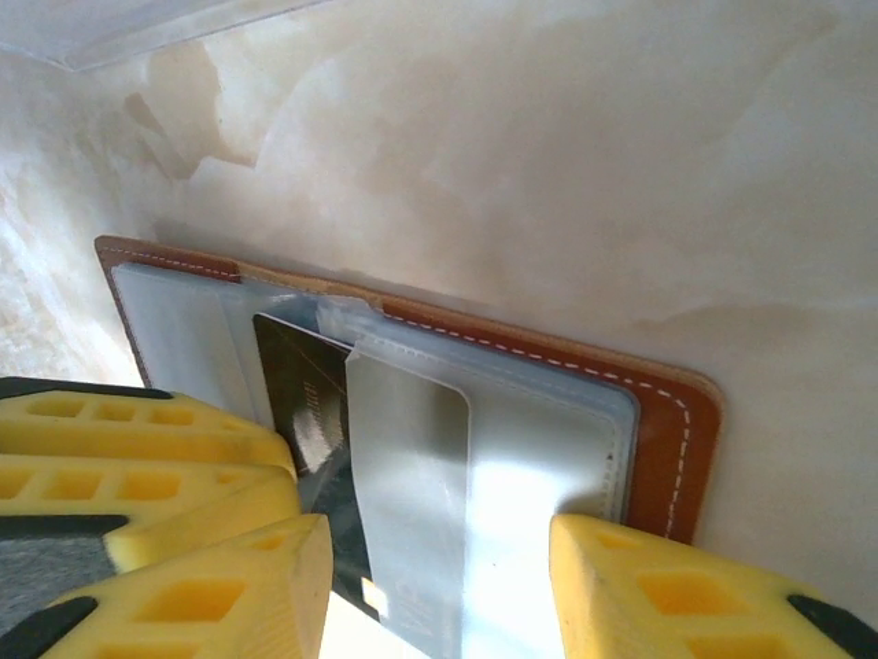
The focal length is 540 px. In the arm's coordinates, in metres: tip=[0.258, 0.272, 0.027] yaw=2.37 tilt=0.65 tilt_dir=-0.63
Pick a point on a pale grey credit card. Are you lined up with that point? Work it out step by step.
Pale grey credit card: at (405, 508)
Going straight down, the gripper lands at: (472, 506)
Offset right in the image ≈ -0.016 m
Offset up in the image ≈ -0.010 m
Image right, in the arm's axes = (cos(yaw), sin(yaw)) = (cos(2.37), sin(2.37)) = (-0.717, 0.697)
Image up, in the arm's axes = (-sin(yaw), cos(yaw)) = (-0.697, -0.717)
Move = offset right × image right + offset up × image up = -0.016 × (-0.717, 0.697) + (-0.010) × (-0.697, -0.717) = (0.018, -0.004) m
Target = tip + move = (0.258, 0.272) + (0.018, -0.004) = (0.276, 0.268) m
Length of the move = √(0.018² + (-0.004)²) = 0.018 m
Lined up (within 0.02 m)? 0.018 < 0.02, so yes
